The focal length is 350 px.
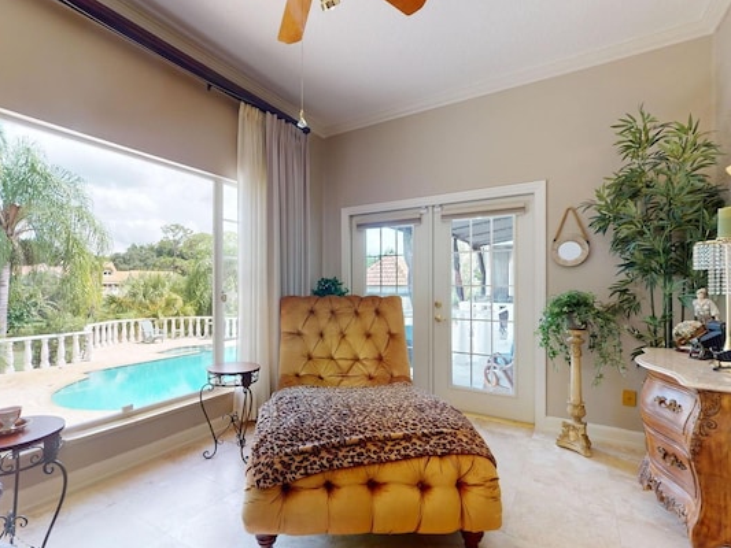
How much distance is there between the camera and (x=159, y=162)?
2366 mm

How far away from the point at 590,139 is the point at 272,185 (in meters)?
2.42

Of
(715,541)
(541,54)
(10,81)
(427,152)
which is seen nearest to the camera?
(715,541)

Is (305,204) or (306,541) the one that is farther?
(305,204)

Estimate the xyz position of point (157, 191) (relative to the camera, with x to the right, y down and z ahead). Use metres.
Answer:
(-1.46, -0.57, 2.43)

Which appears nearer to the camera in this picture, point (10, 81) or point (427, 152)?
point (10, 81)

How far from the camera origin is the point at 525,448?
2.37 metres

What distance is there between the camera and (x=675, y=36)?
2356mm

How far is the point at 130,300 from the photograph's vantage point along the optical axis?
229 centimetres

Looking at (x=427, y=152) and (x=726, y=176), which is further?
(x=427, y=152)

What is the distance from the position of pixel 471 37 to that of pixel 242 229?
6.85 ft

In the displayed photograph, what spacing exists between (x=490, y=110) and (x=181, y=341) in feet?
9.94

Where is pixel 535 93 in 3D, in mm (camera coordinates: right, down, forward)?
(1296, -1377, 2776)

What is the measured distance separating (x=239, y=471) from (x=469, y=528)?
1373 millimetres

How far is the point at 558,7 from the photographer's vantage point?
7.09ft

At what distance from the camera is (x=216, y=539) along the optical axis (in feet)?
4.89

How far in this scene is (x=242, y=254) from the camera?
2.70m

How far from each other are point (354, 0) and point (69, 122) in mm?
1717

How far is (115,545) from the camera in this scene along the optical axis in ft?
4.70

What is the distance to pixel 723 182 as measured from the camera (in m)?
2.17

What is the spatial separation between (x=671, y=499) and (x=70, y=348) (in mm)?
3109

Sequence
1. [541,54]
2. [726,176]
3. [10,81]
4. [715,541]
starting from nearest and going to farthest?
[715,541] → [10,81] → [726,176] → [541,54]

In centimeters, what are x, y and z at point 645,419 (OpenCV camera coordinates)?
(137, 72, 174)
